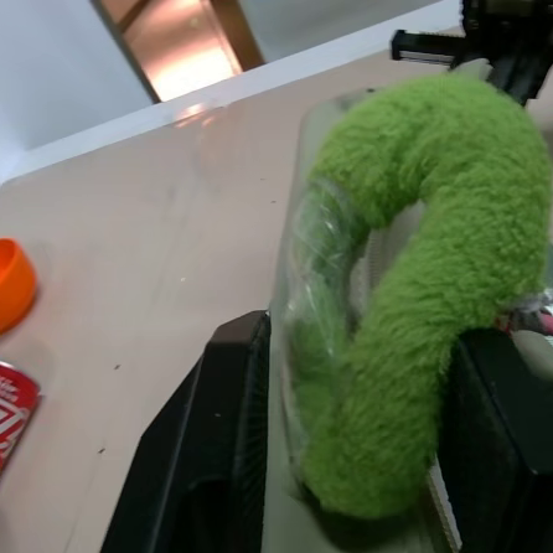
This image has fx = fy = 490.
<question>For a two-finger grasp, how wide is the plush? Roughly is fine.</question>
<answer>33 millimeters</answer>
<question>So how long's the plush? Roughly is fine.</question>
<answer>71 millimeters</answer>
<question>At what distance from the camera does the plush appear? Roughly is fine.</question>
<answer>75 millimeters</answer>
